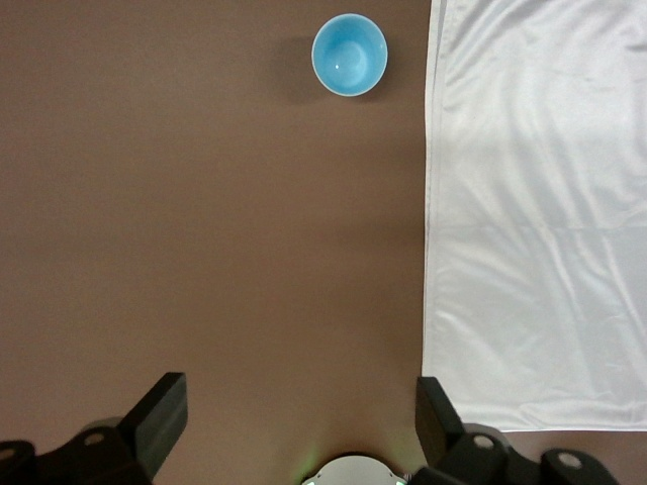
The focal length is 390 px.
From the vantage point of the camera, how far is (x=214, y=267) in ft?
1.84

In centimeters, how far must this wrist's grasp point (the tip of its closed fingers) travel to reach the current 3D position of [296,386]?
49.1

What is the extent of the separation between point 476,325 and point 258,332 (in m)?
0.33

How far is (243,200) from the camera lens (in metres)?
0.53

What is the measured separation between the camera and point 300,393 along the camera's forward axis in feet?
2.07

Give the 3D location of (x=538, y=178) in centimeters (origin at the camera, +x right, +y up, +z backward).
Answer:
(28.0, 9.1, -51.5)

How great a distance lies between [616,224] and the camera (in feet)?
1.75

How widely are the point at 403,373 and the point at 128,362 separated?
0.43 m

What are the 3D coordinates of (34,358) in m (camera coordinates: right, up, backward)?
(-0.459, -0.175, -0.611)

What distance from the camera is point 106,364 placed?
0.61 metres

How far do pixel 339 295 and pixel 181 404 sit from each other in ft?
1.42

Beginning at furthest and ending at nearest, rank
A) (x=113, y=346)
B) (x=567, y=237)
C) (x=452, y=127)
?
(x=113, y=346), (x=567, y=237), (x=452, y=127)

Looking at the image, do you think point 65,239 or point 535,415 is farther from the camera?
point 535,415

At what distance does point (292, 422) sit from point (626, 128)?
642 millimetres

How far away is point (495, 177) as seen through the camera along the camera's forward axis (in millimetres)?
515

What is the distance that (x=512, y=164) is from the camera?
20.06 inches

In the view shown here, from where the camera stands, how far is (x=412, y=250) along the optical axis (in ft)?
1.80

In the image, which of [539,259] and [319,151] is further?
[539,259]

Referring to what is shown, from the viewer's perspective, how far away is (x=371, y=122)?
49.6 centimetres

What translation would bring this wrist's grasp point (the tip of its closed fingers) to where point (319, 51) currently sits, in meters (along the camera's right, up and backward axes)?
(0.003, 0.277, -0.263)

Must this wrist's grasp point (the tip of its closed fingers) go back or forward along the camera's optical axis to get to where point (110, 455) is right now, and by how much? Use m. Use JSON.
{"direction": "back", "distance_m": 0.067}

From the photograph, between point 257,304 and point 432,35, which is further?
point 257,304

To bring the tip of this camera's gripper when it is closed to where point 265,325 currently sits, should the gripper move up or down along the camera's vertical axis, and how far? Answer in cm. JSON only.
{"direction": "down", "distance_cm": 5.7}

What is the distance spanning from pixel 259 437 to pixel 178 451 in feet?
0.48

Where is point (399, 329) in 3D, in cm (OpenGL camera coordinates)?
(11.1, -12.5, -59.2)

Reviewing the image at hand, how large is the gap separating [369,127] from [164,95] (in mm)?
260

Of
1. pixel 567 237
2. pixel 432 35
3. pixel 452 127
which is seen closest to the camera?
pixel 432 35
